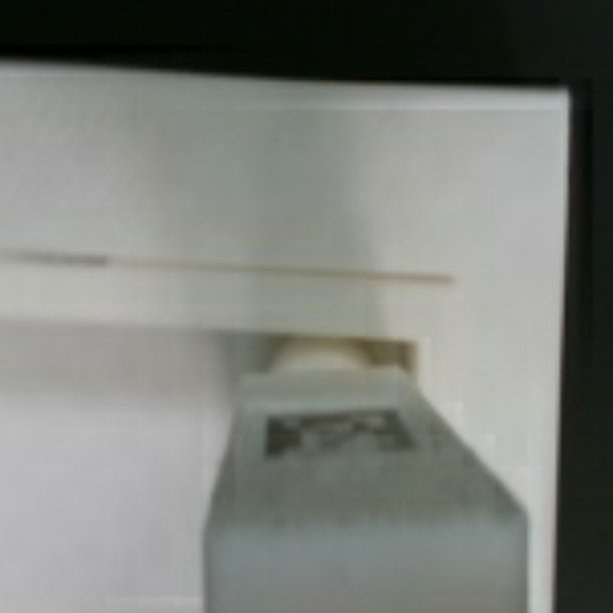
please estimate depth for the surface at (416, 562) 64 mm
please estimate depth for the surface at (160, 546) 156 mm
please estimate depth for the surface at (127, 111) 123 mm
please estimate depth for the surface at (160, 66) 149 mm
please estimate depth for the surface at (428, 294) 123 mm
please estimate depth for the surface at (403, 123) 121 mm
